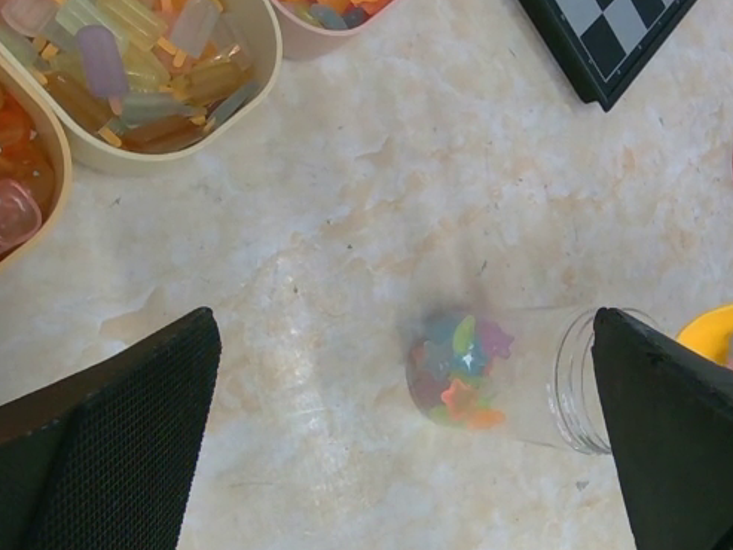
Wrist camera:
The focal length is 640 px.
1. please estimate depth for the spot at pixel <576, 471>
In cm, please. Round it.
About 41 cm.
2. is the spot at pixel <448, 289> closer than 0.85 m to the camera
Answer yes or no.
Yes.
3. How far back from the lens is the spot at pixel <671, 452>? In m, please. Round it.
Roughly 0.10 m from the viewpoint.
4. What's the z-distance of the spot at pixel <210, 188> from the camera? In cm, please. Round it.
Somewhere near 30 cm.
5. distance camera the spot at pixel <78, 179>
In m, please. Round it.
About 0.28 m from the camera.
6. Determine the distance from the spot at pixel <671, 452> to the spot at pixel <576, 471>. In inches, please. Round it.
approx 13 in
